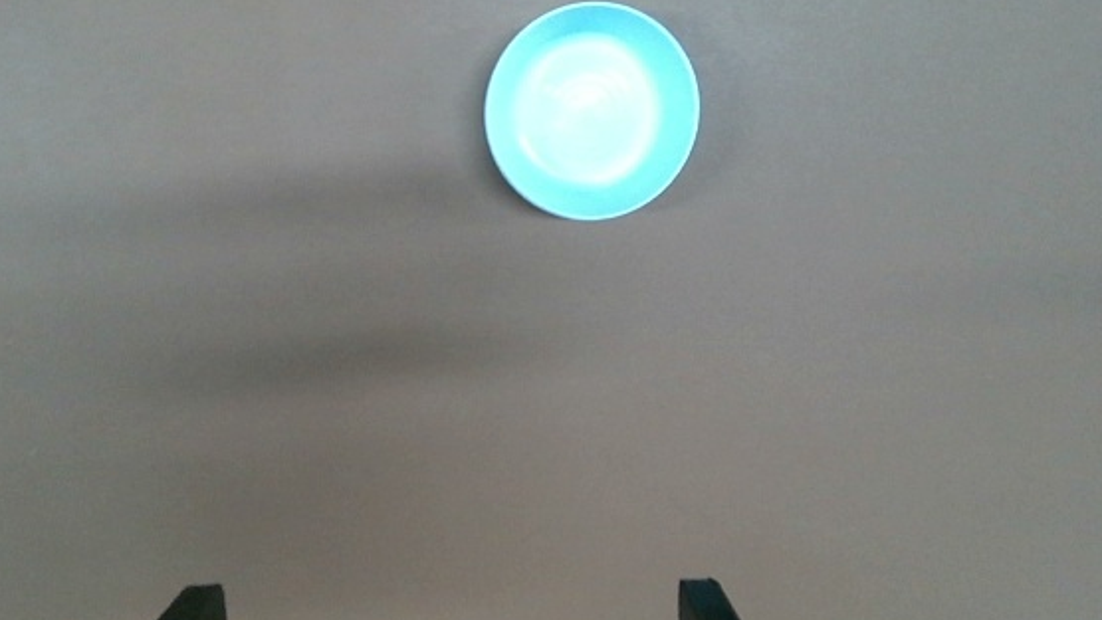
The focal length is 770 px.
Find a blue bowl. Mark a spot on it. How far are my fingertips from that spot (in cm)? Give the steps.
Where the fingertips would meet: at (454, 595), depth ~ 16.4 cm
Blue bowl: at (593, 86), depth ~ 46.7 cm
Ahead = object depth - fingertip depth = 46.7 - 16.4 = 30.3 cm
Right of the fingertips ~ 6.5 cm
Down from the fingertips ~ -20.0 cm
Total distance = sqrt(ahead**2 + right**2 + down**2) = sqrt(30.3**2 + 6.5**2 + (-20.0)**2) = 36.9 cm
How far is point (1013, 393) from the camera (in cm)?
51.6
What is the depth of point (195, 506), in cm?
55.2
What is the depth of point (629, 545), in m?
0.553
